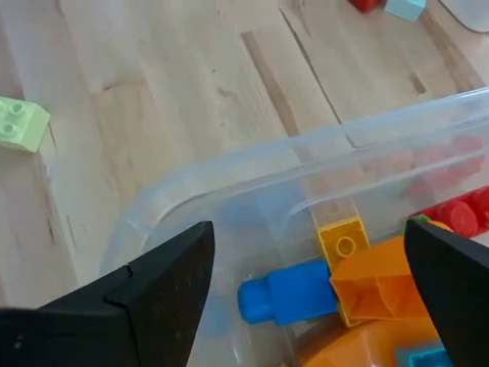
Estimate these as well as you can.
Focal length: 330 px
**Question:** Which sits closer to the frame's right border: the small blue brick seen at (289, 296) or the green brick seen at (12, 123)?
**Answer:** The small blue brick.

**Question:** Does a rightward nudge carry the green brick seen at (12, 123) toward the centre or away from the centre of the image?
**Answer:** Toward the centre.

